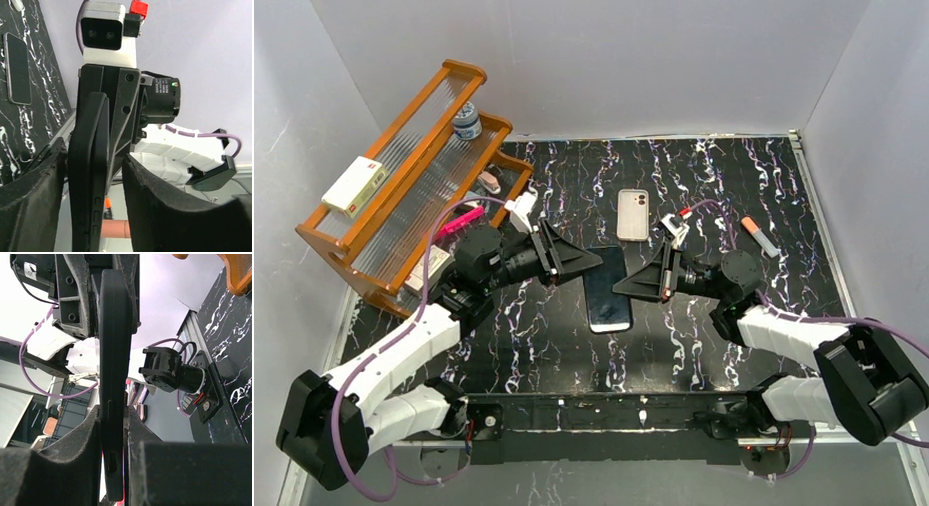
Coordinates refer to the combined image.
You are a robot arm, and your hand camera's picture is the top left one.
1. left or right for the dark flat slab at pixel [18, 68]
Return JSON.
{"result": "left"}
2. how far is the phone at pixel [87, 173] off the gripper centerline, left or right? Use centimeters. Return JSON. Count right as positive.
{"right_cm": -0.2}
3. Would the dark flat slab at pixel [18, 68] remain out ahead of the end effector after it moves 16cm forward? Return JSON.
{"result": true}
